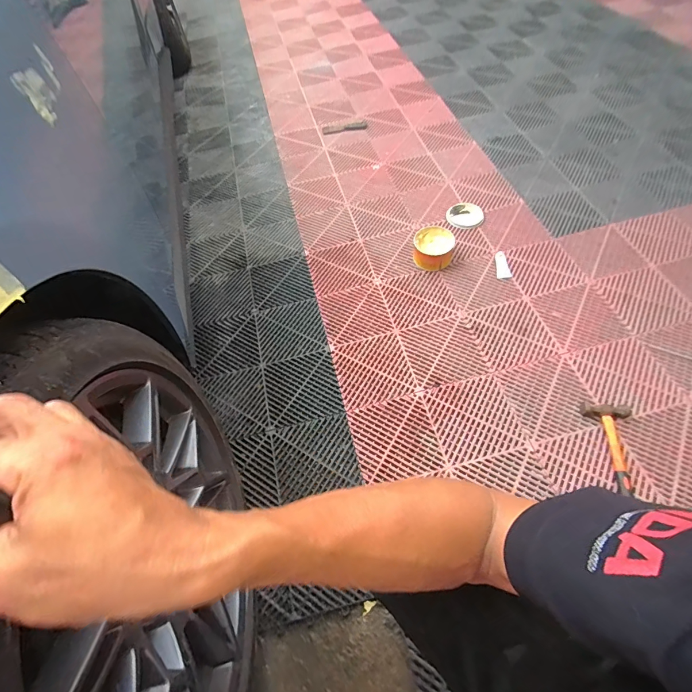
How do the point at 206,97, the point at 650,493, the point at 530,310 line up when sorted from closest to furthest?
the point at 650,493, the point at 530,310, the point at 206,97

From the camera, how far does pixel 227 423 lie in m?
0.970

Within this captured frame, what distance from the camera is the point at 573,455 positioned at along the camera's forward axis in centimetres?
84.7

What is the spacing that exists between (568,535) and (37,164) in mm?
851

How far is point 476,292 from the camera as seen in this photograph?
3.717 feet

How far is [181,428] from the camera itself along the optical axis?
65.8cm

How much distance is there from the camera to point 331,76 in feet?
7.382

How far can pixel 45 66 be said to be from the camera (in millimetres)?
547

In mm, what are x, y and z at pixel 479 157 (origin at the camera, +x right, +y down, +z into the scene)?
(572, -805, 1574)

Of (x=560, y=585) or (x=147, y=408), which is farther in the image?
(x=147, y=408)

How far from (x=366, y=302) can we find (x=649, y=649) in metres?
1.005

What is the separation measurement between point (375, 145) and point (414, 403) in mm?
1297

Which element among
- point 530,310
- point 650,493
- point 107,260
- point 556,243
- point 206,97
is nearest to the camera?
point 107,260

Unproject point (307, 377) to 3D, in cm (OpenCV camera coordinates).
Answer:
(-10.8, 8.9, 102.1)

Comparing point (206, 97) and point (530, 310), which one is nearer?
point (530, 310)

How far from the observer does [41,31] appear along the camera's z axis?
0.557 metres

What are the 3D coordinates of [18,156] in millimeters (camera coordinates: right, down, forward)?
(-506, -293, 568)

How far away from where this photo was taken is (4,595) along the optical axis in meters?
0.158

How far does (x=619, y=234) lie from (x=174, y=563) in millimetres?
1520

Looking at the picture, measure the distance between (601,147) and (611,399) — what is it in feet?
4.532

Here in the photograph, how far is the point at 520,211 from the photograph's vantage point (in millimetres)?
1326

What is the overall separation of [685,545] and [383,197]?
4.755 feet

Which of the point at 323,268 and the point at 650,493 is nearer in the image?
the point at 650,493
